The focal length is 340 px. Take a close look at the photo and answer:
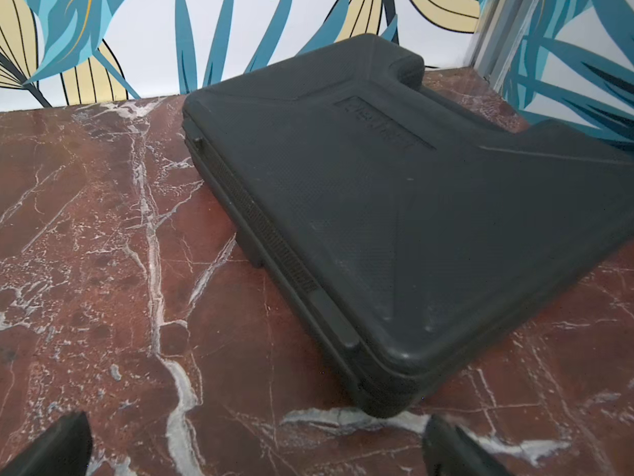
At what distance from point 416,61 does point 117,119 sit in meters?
0.288

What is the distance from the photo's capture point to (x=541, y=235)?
0.581 feet

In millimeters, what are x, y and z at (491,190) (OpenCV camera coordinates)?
(85, -23, 194)

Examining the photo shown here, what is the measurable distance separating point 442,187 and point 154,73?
0.353 metres

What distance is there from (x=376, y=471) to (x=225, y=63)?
0.395 m

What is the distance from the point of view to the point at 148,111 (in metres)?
0.341

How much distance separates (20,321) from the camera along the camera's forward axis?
0.187m

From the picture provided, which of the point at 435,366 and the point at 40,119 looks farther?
the point at 40,119

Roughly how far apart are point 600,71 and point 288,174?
320 millimetres

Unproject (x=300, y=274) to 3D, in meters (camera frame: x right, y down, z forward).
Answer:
(-0.009, 0.016, 0.168)

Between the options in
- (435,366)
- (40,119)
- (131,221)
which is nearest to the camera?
(435,366)

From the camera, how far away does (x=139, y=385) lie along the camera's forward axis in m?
0.175

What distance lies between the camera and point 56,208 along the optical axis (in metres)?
0.248

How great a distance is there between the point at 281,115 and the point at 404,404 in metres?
0.171

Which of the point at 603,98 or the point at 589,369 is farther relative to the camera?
the point at 603,98

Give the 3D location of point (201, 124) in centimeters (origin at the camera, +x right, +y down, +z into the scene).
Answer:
(-8.0, -7.3, 22.6)

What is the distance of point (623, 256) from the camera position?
10.38 inches

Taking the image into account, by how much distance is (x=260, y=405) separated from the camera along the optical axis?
0.178m

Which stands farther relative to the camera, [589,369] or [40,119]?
[40,119]

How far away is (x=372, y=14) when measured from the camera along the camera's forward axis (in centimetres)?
40.1

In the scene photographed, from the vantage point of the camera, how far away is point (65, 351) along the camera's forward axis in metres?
0.180

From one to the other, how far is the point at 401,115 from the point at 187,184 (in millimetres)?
170

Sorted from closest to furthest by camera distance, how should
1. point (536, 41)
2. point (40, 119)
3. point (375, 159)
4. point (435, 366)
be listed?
1. point (435, 366)
2. point (375, 159)
3. point (40, 119)
4. point (536, 41)
